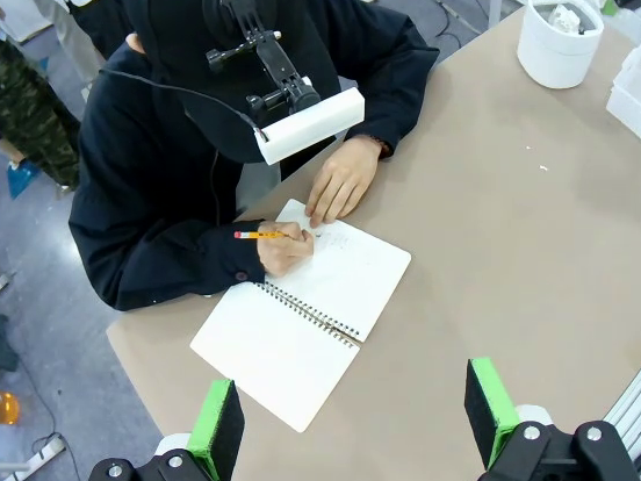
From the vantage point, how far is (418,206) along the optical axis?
2.004ft

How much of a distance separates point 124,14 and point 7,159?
1.372m

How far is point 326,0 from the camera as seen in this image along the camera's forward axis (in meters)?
0.580

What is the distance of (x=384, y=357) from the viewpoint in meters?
0.537

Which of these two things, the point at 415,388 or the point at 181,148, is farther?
the point at 181,148

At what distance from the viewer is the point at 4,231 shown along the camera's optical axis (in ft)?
6.130

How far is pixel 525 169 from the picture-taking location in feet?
1.986

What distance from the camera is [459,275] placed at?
1.845ft

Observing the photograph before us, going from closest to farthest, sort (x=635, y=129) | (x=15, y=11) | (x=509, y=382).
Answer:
(x=509, y=382) < (x=635, y=129) < (x=15, y=11)

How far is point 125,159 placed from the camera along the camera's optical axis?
55.1 cm

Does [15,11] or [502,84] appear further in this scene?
[15,11]

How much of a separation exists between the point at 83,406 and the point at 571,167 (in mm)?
1800

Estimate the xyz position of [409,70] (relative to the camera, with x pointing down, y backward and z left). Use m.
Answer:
(-0.274, -0.632, -0.143)

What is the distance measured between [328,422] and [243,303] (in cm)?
20.7

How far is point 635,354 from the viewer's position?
470 mm

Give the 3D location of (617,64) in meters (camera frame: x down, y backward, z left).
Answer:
(-0.365, -0.657, -0.609)

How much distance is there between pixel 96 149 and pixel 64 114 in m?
1.440

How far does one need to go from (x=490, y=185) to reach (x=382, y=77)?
0.790 feet

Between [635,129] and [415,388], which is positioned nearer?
[415,388]

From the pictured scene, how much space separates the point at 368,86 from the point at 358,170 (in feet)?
0.552

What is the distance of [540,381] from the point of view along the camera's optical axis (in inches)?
19.21

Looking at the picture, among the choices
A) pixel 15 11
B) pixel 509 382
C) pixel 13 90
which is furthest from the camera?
pixel 15 11

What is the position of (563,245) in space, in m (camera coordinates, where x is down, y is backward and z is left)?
(0.006, -0.550, -0.359)
